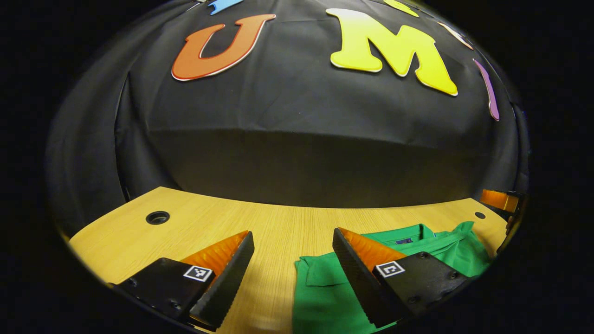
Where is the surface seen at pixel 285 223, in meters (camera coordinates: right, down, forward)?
(-0.020, 0.118, 0.262)

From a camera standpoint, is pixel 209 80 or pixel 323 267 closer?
pixel 323 267

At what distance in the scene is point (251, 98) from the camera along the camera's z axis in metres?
0.227

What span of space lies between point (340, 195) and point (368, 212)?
0.285 feet

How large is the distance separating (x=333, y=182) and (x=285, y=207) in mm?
122

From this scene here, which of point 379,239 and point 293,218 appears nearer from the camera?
point 379,239

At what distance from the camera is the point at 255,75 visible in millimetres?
218

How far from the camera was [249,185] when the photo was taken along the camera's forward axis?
11.58 inches

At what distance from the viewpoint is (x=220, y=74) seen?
0.218 metres

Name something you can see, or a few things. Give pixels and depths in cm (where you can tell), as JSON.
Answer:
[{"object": "wooden table", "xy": [278, 222], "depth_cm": 26.4}, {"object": "green shirt", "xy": [325, 288]}]

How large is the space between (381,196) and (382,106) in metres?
0.216

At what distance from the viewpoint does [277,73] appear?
0.218m

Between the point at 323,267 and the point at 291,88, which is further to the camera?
the point at 291,88

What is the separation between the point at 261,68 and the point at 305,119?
14.7cm

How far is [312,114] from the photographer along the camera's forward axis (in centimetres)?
22.9

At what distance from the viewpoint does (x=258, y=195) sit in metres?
0.307

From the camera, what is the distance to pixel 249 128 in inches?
9.50

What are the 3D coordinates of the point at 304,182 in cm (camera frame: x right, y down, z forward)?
(1.6, 2.9, 28.1)
